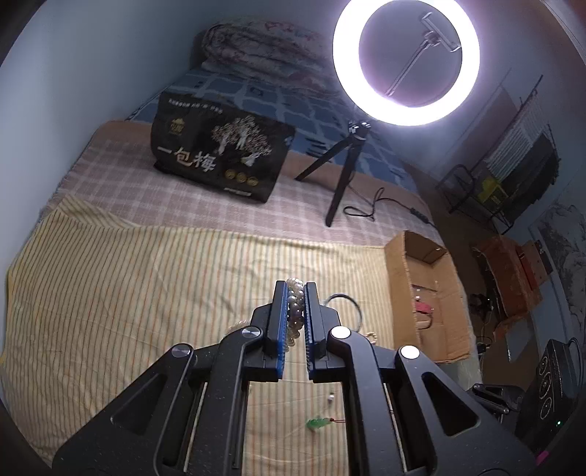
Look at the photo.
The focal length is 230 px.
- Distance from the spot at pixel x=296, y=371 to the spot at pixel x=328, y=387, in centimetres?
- 5.2 cm
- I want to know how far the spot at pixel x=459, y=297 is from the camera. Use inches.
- Roughly 14.5 in from the viewpoint.
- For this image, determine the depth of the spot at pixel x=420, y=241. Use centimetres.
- The depth is 43.5 cm.
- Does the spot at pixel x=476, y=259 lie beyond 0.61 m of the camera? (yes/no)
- Yes
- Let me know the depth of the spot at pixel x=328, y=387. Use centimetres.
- About 24.7 cm.
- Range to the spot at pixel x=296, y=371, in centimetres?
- The spot at pixel x=296, y=371 sits about 24.8 cm away.
